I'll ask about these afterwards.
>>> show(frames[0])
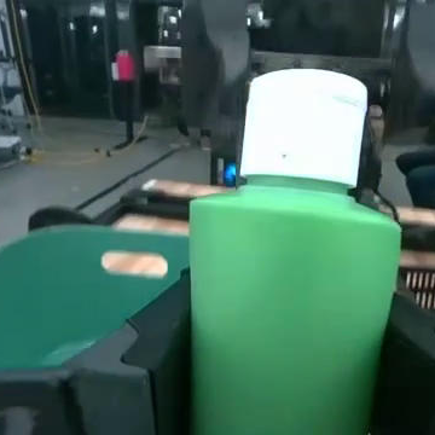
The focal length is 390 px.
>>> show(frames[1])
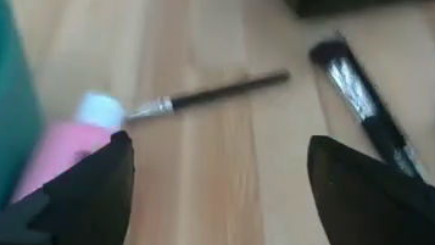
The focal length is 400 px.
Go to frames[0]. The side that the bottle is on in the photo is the right.
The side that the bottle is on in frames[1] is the left.
